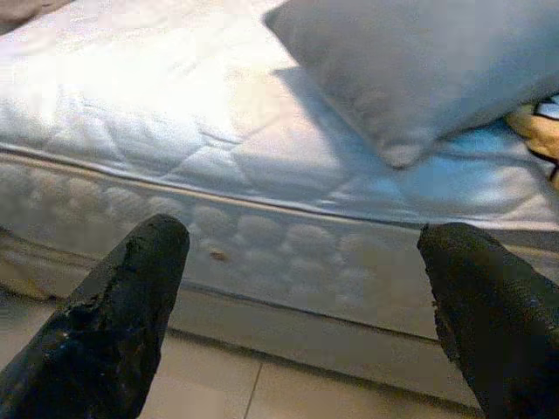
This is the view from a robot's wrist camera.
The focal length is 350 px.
what depth is pixel (x=480, y=173) at
Round it. Use a full sentence.

The estimated depth of pixel (x=480, y=173) from the camera is 33 cm.

Which object, pixel (x=472, y=236) or pixel (x=255, y=385), has more distance to the camera? Use a full sentence.

When pixel (x=472, y=236) and pixel (x=255, y=385) are compared by camera distance, the farther is pixel (x=255, y=385).

the depth at pixel (x=249, y=40)? Round it. Use a full sentence.

Pixel (x=249, y=40) appears at a camera distance of 55 cm.

How distant is pixel (x=197, y=157) from pixel (x=91, y=238)? Round it. Use a full sentence.

The distance separating pixel (x=91, y=238) and pixel (x=197, y=157) is roughly 30 cm.

Now determine: pixel (x=197, y=157) or pixel (x=159, y=52), which is farther from the camera? Use a full sentence.

Of the pair pixel (x=197, y=157) and pixel (x=159, y=52), the one farther out is pixel (x=159, y=52).

Work out how far pixel (x=91, y=238) is from the camera's viewpoint. Round it. Use a full sentence.

Looking through the camera, pixel (x=91, y=238) is about 58 cm away.

Between pixel (x=159, y=52) and pixel (x=472, y=236), what's the distance? Round it. Tell me briefly.

Straight-line distance, pixel (x=159, y=52) to pixel (x=472, y=236): 56 cm.

I want to know how far pixel (x=255, y=385) is from pixel (x=249, y=40). Round it. Use a full sentence.

Taking depth into account, pixel (x=255, y=385) and pixel (x=249, y=40) are 69 cm apart.

